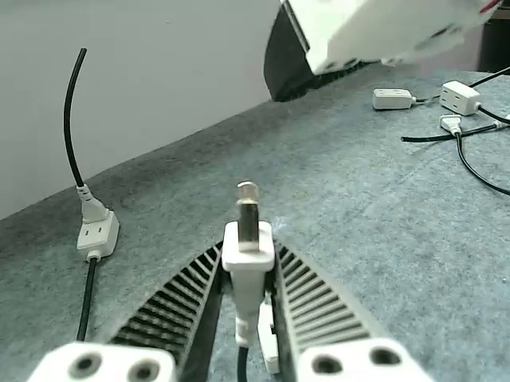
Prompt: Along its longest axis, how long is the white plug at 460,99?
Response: It measures roughly 5.1 cm.

